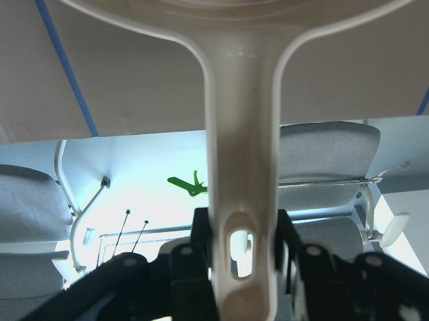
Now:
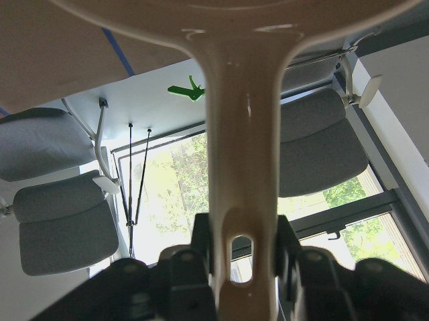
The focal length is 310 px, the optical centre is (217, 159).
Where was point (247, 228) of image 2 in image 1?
moved
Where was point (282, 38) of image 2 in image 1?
moved
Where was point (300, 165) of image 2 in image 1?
hidden
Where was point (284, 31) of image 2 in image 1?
moved
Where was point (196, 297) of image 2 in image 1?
on the gripper
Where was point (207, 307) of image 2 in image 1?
on the gripper
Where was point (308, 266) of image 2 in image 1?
on the gripper
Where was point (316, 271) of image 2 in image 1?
on the gripper
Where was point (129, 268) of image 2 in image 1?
on the gripper
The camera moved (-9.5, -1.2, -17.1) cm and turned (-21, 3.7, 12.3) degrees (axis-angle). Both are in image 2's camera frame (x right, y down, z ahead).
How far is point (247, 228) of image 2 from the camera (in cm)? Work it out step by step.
In image 1: it moved, so can't triangulate
Depth ≈ 13.1 cm
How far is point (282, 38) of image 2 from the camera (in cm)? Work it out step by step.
In image 1: it moved, so can't triangulate
Depth ≈ 12.1 cm
